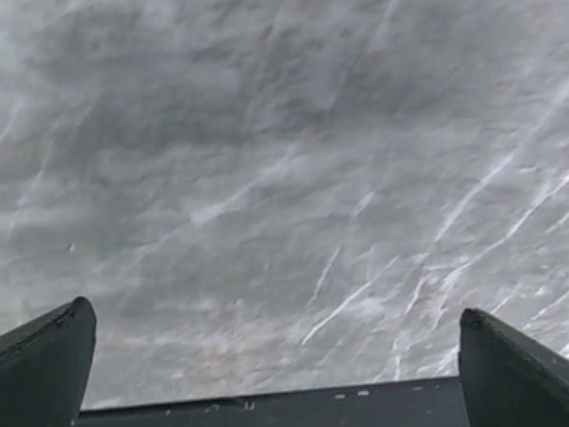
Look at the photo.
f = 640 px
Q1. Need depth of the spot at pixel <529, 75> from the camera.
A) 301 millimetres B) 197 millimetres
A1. B

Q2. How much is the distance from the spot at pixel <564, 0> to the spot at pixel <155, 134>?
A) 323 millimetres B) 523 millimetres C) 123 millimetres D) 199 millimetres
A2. C

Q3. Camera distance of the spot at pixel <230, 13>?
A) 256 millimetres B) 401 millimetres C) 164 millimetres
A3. C

